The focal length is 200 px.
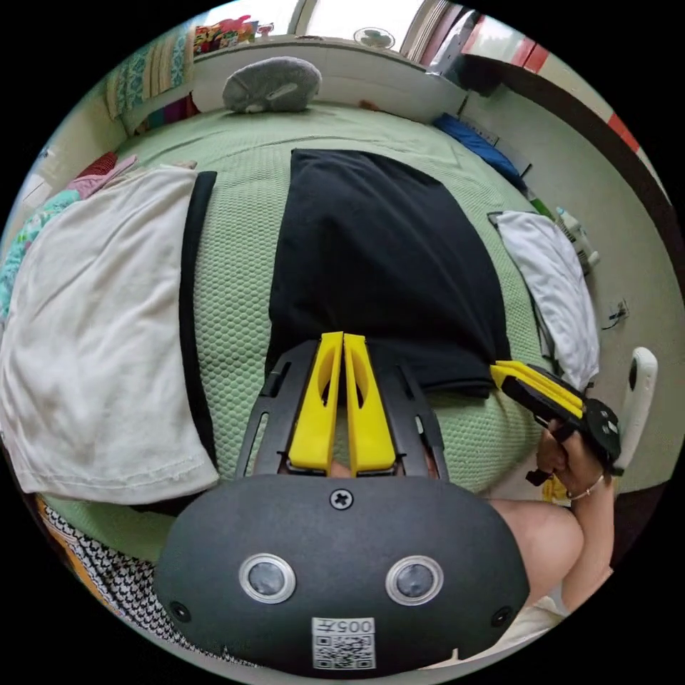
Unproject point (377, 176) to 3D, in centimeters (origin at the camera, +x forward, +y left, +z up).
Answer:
(27.8, -5.4, 30.1)

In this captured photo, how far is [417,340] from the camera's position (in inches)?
9.55

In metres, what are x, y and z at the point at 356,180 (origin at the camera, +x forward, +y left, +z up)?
(0.259, -0.015, 0.270)

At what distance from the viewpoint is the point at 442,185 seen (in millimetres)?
351

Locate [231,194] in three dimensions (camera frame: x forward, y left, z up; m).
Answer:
(0.249, 0.198, 0.259)

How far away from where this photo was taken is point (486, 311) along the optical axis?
0.26m

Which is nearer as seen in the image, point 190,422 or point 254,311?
point 190,422

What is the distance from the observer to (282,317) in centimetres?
20.7

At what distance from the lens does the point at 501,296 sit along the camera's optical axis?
27.9 cm

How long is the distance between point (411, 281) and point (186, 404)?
26.0cm

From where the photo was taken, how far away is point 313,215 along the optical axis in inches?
8.82

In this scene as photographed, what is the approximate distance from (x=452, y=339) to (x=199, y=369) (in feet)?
1.00

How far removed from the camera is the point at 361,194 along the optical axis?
0.822ft

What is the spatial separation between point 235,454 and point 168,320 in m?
0.15

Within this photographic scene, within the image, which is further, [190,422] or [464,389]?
[464,389]

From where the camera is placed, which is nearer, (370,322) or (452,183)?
(370,322)

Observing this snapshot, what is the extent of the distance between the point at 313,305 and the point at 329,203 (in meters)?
0.15

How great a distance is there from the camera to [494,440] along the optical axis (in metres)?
0.23

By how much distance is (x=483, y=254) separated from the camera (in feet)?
0.97

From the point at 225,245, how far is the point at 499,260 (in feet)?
1.67

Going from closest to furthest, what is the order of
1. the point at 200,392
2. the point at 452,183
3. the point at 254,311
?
the point at 200,392 < the point at 254,311 < the point at 452,183

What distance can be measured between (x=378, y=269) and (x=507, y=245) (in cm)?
38.9

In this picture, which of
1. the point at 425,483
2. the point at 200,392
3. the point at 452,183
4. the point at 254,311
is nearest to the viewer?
the point at 425,483
